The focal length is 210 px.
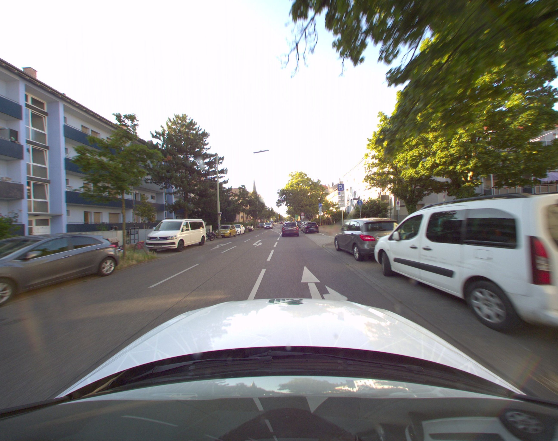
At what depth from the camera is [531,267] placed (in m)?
2.39

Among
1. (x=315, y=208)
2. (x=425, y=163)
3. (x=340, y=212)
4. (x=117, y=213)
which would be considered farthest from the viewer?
(x=340, y=212)

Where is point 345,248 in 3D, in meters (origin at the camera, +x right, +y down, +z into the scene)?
(3.13, 1.43, 10.43)

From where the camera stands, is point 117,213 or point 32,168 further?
point 117,213

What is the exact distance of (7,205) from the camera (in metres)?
14.6

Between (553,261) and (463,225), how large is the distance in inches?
38.0

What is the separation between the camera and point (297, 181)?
140 feet

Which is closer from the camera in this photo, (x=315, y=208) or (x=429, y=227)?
(x=429, y=227)

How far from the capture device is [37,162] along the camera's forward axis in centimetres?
1725

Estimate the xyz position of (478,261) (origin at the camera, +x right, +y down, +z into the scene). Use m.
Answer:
(2.78, 0.59, 2.98)

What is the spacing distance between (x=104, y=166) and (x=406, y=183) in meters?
24.3

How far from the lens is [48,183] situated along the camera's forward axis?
1705 centimetres

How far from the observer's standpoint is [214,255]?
1065cm

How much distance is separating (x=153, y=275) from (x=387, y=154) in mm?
7505

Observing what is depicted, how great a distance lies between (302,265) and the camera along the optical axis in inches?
288

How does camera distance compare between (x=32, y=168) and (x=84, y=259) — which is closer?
(x=84, y=259)

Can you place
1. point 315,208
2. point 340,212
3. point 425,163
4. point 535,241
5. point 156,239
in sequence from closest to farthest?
point 535,241, point 156,239, point 425,163, point 315,208, point 340,212

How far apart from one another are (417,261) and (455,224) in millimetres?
1152

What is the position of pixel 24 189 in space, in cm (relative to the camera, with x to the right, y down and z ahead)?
(-1808, -204, 1458)

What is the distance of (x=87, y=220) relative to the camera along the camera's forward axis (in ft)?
72.5

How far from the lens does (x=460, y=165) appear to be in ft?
41.7

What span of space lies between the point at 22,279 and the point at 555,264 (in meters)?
6.65

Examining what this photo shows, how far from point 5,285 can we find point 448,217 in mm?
6438
